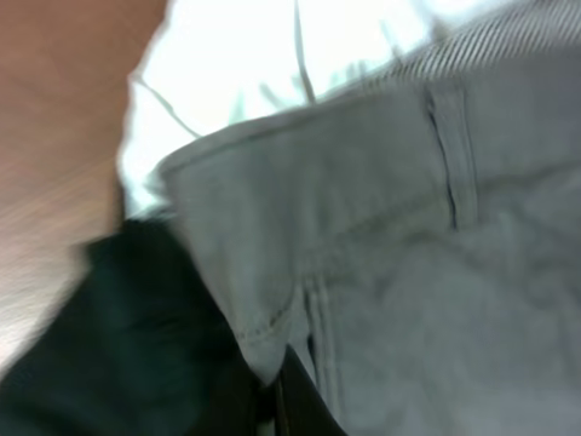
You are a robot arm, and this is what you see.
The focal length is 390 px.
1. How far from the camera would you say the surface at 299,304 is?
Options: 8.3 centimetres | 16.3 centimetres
16.3 centimetres
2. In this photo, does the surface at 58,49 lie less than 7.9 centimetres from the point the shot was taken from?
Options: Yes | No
No
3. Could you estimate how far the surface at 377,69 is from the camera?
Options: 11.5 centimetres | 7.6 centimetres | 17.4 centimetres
17.4 centimetres
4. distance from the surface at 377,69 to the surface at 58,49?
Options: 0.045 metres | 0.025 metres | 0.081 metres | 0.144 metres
0.144 metres
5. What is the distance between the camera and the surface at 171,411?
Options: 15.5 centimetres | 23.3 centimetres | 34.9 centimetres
15.5 centimetres
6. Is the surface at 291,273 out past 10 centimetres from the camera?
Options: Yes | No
Yes
